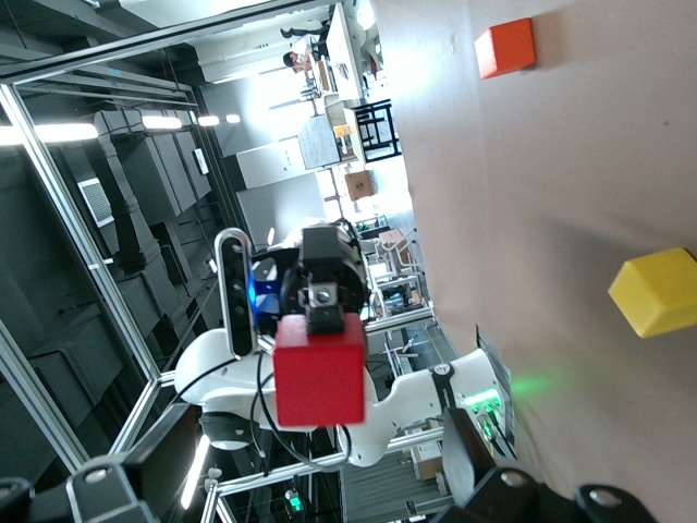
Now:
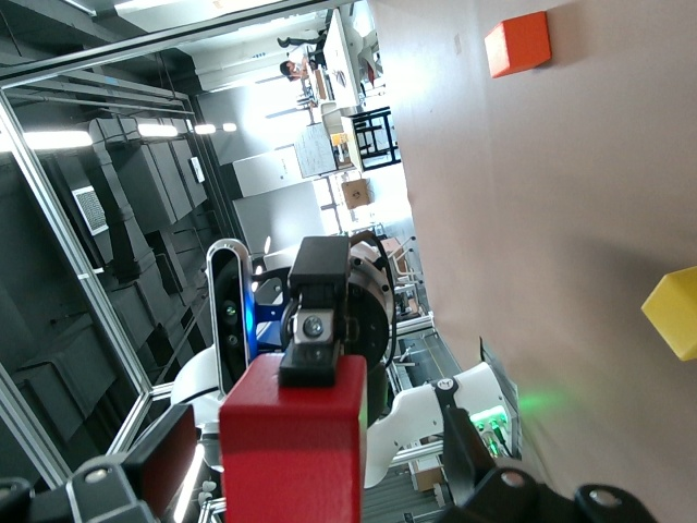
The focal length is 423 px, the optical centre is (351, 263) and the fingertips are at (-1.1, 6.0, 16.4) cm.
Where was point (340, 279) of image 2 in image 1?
[337, 259]
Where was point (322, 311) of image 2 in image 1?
[327, 283]
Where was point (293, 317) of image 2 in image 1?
[306, 289]
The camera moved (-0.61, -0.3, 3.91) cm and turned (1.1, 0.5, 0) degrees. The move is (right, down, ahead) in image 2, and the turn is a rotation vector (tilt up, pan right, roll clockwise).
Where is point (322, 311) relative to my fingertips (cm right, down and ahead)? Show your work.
Match in image 1: (327, 283)
Lens distortion: small, but there's too little parallax to triangulate reliably
Depth ≈ 20.5 cm
Right of the camera = (x − centre x) × depth ÷ focal length = (322 − 351) × 20.5 ÷ 423 = -1.4 cm
Down from the camera = (y − centre y) × depth ÷ focal length = (311 − 263) × 20.5 ÷ 423 = 2.3 cm
Offset = (right, down, depth) − fingertips = (-1.4, 2.3, 20.5) − (-1.1, 6.0, 16.4) = (-0.3, -3.7, 4.1) cm
Between the fingers? no
